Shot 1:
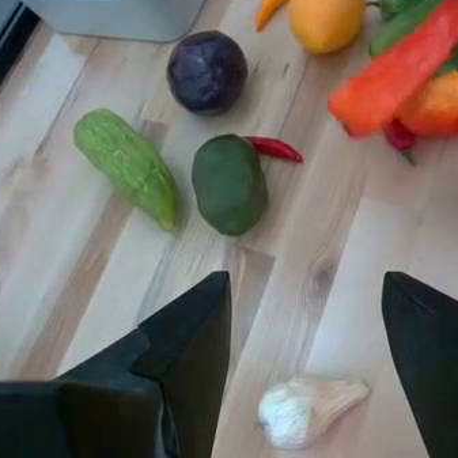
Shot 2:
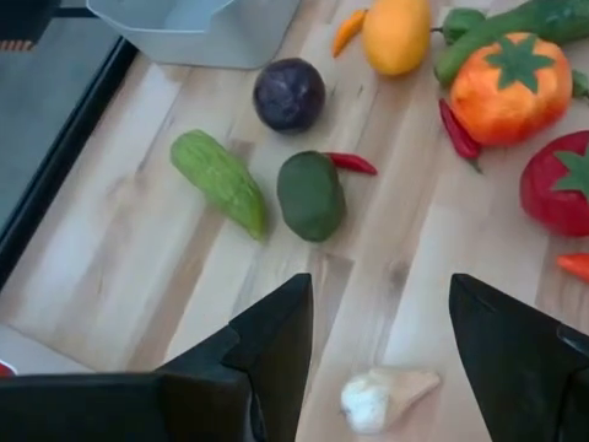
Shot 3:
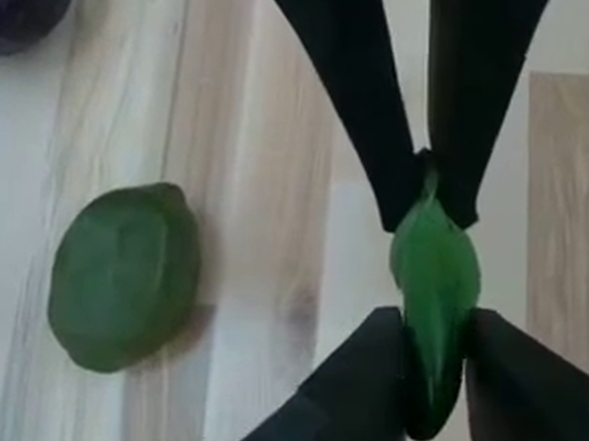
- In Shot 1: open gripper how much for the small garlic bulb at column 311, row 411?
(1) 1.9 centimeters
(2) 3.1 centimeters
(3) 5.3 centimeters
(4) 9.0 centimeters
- 2
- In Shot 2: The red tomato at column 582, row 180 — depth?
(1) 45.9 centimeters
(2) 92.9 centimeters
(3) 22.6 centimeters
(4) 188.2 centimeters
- 3
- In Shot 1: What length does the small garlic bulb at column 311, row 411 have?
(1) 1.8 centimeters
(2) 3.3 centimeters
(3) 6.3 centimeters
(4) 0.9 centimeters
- 3
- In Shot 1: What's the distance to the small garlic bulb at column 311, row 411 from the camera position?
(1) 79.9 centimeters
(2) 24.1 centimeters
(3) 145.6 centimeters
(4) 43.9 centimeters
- 2
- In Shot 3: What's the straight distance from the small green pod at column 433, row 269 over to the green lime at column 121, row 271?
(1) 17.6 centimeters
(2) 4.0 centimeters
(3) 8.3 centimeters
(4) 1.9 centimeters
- 1
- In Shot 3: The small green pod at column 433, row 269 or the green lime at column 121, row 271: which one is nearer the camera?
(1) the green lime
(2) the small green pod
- 2
